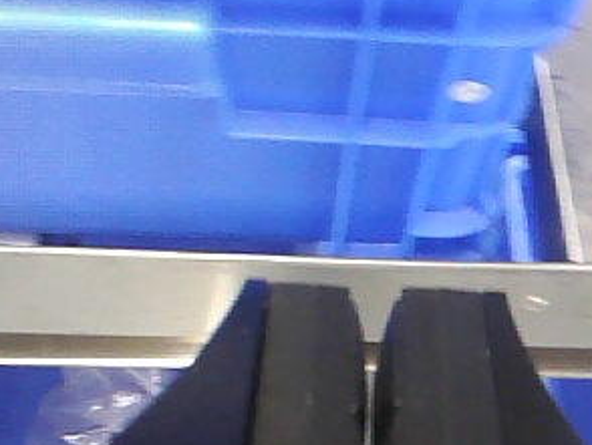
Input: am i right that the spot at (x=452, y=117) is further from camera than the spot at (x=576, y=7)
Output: yep
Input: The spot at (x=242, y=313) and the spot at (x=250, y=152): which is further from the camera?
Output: the spot at (x=250, y=152)
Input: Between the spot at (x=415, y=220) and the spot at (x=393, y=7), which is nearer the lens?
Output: the spot at (x=393, y=7)
